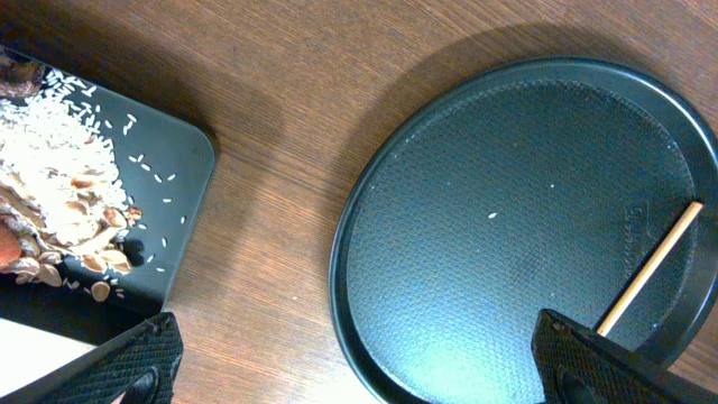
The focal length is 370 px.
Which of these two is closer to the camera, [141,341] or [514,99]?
[141,341]

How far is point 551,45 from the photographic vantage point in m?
0.29

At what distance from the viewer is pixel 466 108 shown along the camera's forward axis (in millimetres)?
294

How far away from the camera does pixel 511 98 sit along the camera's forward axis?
0.29 m

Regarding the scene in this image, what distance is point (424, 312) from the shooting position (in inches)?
13.37

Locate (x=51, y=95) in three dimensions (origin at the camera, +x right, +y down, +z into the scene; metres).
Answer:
(-0.222, -0.077, 0.259)

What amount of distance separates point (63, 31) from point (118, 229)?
0.481ft

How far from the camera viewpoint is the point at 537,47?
11.45 inches

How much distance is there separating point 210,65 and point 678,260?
456 mm

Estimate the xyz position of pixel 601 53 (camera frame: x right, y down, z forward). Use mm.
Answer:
(199, -123, 297)

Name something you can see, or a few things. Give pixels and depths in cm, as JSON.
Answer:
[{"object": "flat black tray", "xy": [185, 213], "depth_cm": 29.4}, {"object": "food scraps", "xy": [56, 191], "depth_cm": 27.1}]

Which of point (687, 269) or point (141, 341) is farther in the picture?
point (687, 269)

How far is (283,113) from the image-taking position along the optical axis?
0.934ft

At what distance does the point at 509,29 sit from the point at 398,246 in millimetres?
197

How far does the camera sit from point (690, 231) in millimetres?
341

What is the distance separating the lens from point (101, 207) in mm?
280

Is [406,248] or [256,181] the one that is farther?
[406,248]

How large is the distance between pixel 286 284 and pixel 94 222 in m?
0.16
